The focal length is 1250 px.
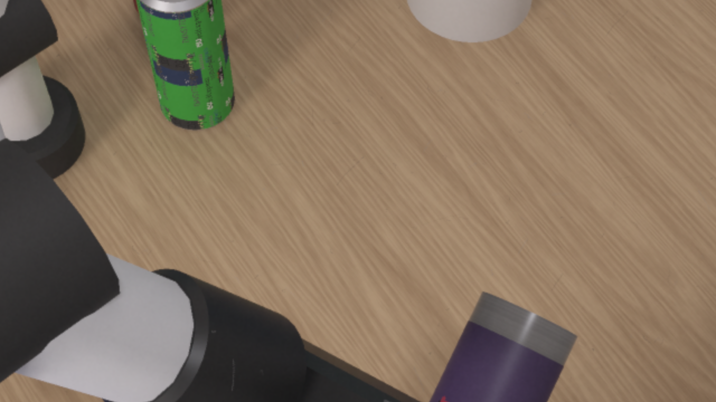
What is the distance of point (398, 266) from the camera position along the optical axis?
0.830 metres

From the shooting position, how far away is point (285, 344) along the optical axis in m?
0.437

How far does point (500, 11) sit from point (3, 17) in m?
0.351

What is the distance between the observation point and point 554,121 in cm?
89.4

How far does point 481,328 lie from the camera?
1.835ft

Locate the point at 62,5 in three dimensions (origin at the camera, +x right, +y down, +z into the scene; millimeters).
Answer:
(-222, -147, 949)

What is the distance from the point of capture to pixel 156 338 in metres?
0.390

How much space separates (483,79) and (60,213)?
1.968 feet

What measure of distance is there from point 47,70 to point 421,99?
0.891ft

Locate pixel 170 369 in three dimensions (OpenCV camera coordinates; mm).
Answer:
(-59, 53, 398)

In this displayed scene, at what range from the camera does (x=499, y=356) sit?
1.806 ft

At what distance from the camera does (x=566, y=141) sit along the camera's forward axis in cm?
88.4

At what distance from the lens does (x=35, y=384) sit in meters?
0.785

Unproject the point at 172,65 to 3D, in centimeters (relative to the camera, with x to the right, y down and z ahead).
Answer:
(-12.1, -8.9, 82.2)

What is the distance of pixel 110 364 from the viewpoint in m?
0.381
